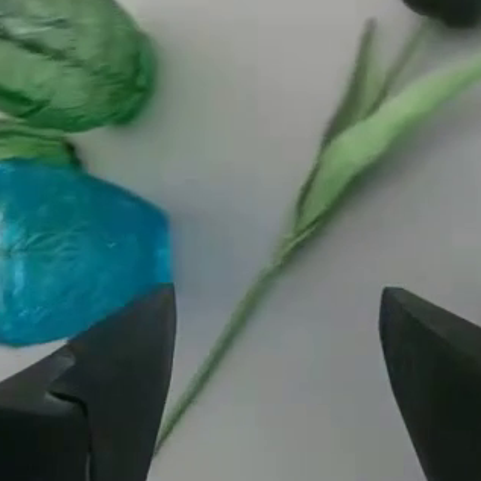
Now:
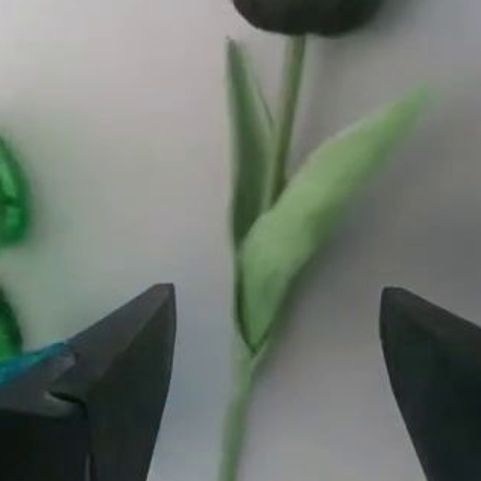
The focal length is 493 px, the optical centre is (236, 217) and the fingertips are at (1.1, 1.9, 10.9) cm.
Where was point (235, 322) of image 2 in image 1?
[296, 205]
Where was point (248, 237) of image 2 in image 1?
[336, 138]
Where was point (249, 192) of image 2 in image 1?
[350, 109]
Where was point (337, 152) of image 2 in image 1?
[428, 83]
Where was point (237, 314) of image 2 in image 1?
[300, 200]
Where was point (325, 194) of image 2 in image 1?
[409, 111]
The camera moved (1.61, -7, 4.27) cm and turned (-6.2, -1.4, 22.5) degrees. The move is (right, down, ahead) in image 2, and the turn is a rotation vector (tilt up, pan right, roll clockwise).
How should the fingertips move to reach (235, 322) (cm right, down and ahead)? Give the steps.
In image 1: (296, 205)
Lens distortion: small
Without the rotation = (296, 205) rotated by (6.2, 1.4, -22.5) degrees = (289, 128)
Parallax in y = 128 − 322 = -194 px
Pixels from centre = 128 − 217 = -89 px
Depth = (focal length × move down − pixels from centre × move ahead) ÷ parallax = (493 × (-7) − (-89) × 4.27) ÷ (-194) = (-3451 − (-380.03)) ÷ (-194) = -3070.97 ÷ (-194) = 15.8 cm
Right of the camera = (x − centre x) × depth ÷ focal length = (235 − 236) × 15.8 ÷ 493 = 0.0 cm
Down from the camera = (y − centre y) × depth ÷ focal length = (322 − 217) × 15.8 ÷ 493 = 3.4 cm
Offset = (right, down, depth) − fingertips = (0.0, 3.4, 15.8) − (1.1, 1.9, 10.9) = (-1.1, 1.5, 4.9) cm
Would the fingertips close on that exact spot? no
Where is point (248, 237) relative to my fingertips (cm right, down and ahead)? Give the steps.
In image 1: (336, 138)
Lens distortion: small
Without the rotation = (336, 138) rotated by (6.2, 1.4, -22.5) degrees = (302, 47)
Parallax in y = 47 − 237 = -190 px
Pixels from centre = 47 − 217 = -170 px
Depth = (focal length × move down − pixels from centre × move ahead) ÷ parallax = (493 × (-7) − (-170) × 4.27) ÷ (-190) = (-3451 − (-725.9)) ÷ (-190) = -2725.1 ÷ (-190) = 14.3 cm
Right of the camera = (x − centre x) × depth ÷ focal length = (248 − 236) × 14.3 ÷ 493 = 0.3 cm
Down from the camera = (y − centre y) × depth ÷ focal length = (237 − 217) × 14.3 ÷ 493 = 0.6 cm
Offset = (right, down, depth) − fingertips = (0.3, 0.6, 14.3) − (1.1, 1.9, 10.9) = (-0.8, -1.3, 3.4) cm
Would the fingertips close on that exact spot? no
